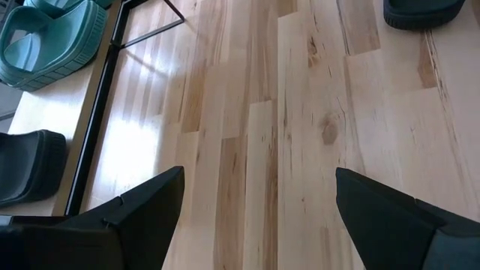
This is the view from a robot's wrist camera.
Q1. Once the picture is rotated 180 degrees, which would have the smaller top-origin y pixel value, the black slide at column 409, row 14 or the teal slide at column 42, row 57?
A1. The teal slide.

Q2. If a cursor moved straight across the picture from right to left, would it pass the teal slide at column 42, row 57 before the black slide at column 409, row 14?
A2. No.

Q3. Within the frame, could more equal-width items be lined up side by side to the right of the teal slide at column 42, row 57 than to its left?
A3. Yes.

